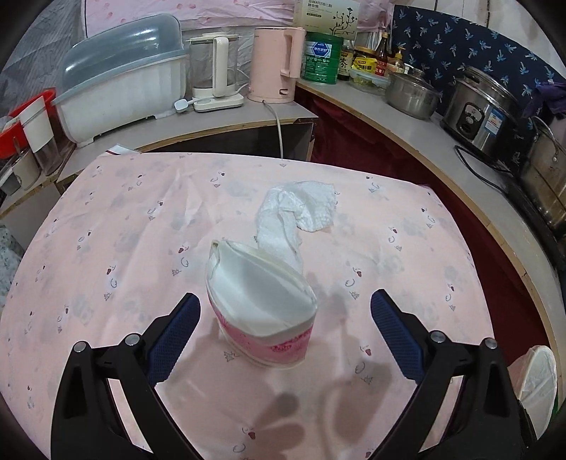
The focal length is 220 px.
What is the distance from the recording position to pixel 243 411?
11.2 centimetres

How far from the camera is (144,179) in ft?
0.862

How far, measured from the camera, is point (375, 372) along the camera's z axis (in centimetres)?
13.5

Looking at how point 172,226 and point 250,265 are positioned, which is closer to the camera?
point 250,265

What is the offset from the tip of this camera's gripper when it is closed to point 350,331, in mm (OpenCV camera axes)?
(55, 49, 28)

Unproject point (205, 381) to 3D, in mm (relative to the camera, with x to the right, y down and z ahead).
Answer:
(-57, 111, 123)

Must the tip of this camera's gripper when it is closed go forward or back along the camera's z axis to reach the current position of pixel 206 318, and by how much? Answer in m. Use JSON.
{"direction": "forward", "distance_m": 0.026}

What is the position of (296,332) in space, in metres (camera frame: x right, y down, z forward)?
(0.005, 0.044, 0.085)

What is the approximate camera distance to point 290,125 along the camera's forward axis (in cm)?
53.4

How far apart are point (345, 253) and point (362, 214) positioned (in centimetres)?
6.3

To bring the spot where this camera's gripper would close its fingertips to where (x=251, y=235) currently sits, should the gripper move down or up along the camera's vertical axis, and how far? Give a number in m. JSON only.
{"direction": "up", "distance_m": 0.029}

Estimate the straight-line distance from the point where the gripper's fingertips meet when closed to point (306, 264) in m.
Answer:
0.071

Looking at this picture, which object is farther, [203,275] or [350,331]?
[203,275]

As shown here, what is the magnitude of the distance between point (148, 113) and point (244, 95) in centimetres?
29.7

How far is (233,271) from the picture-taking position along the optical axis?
0.094m

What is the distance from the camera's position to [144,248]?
19.2cm

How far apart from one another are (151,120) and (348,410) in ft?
2.213

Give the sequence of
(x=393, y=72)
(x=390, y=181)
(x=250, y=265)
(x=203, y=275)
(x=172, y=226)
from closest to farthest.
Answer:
(x=250, y=265), (x=203, y=275), (x=172, y=226), (x=390, y=181), (x=393, y=72)

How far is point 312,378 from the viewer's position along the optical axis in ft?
0.435

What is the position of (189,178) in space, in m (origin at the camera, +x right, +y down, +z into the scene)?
(-0.126, -0.068, 0.266)

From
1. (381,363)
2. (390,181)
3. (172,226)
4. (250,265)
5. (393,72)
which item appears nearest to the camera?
(250,265)

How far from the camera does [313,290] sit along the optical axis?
0.182 meters

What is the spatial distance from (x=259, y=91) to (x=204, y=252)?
1.788ft

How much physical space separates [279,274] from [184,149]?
45.4 cm

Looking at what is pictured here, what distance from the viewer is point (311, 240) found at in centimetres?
21.6

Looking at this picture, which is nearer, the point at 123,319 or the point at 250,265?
the point at 250,265

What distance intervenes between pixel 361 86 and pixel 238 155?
594 mm
